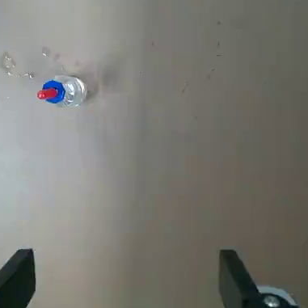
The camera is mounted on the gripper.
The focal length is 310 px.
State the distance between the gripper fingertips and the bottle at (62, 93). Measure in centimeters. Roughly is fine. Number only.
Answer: 38
